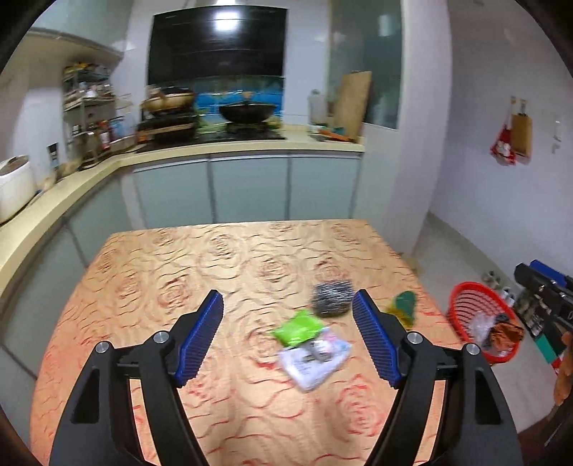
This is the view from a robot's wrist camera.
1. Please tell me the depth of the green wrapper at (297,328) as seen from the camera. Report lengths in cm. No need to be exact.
24cm.
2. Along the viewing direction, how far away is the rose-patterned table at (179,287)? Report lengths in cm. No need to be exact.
32cm.
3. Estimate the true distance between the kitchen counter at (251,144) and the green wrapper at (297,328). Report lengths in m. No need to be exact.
0.83m.
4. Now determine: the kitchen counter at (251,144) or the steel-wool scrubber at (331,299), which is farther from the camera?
The kitchen counter.
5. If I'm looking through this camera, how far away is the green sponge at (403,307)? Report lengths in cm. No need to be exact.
26cm.
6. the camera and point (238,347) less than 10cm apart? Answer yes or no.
No.
